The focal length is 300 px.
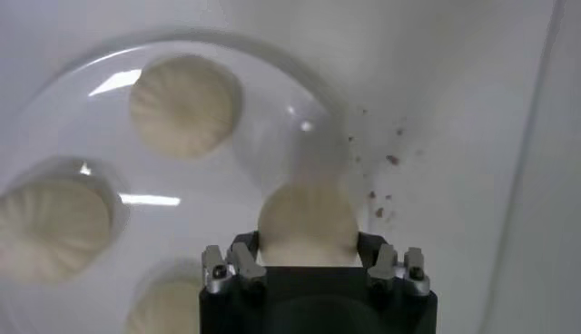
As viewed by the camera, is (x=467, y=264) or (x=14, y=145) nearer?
(x=14, y=145)

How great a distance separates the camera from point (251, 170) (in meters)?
0.312

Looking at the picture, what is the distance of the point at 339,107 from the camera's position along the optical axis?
0.330 metres

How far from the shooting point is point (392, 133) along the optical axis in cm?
34.5

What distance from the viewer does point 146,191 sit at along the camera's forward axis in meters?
0.296

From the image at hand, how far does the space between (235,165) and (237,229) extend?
0.223ft

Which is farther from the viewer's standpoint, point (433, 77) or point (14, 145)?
point (433, 77)

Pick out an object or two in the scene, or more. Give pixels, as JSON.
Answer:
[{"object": "baozi", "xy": [307, 221]}]

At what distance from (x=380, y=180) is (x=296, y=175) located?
10.2cm

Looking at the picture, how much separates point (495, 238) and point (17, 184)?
0.527m

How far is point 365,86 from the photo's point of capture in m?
0.334

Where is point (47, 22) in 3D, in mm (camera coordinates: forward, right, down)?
(271, -226, -134)

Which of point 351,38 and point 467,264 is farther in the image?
point 467,264

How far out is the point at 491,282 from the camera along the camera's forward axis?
384 mm

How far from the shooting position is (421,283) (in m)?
0.147

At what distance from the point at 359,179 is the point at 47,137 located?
0.309 metres

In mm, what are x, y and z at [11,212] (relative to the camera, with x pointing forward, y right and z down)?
(254, -243, 38)

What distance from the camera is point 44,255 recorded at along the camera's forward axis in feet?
0.866
